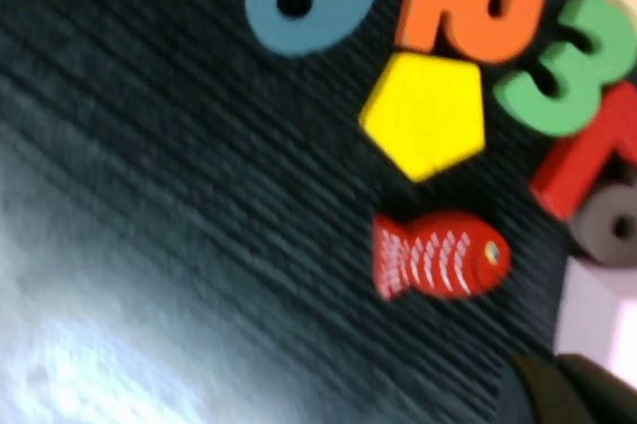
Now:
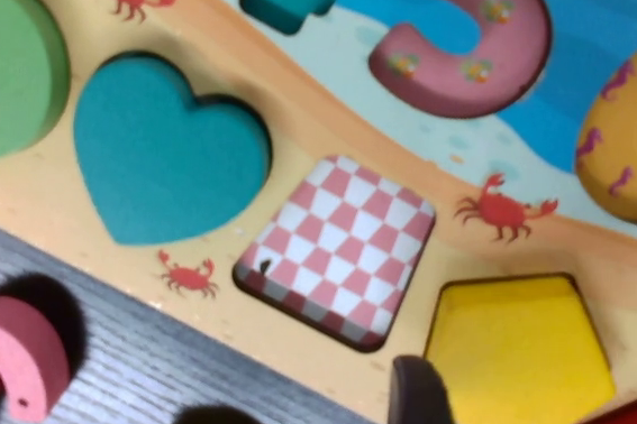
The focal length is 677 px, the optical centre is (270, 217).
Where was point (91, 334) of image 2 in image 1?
out of view
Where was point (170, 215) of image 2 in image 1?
out of view
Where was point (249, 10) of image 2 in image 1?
out of view
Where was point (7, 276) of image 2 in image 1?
out of view
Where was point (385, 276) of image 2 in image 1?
out of view
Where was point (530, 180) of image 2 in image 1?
out of view
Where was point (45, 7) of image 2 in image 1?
out of view
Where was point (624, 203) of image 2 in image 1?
out of view
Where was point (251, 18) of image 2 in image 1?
out of view
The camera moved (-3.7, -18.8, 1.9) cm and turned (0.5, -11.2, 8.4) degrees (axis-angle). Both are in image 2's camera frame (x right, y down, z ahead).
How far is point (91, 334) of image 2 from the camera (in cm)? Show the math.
In image 1: out of view, so can't triangulate
Depth ≈ 15.6 cm
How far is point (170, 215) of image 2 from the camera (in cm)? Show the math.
In image 1: out of view, so can't triangulate
Depth ≈ 13.2 cm
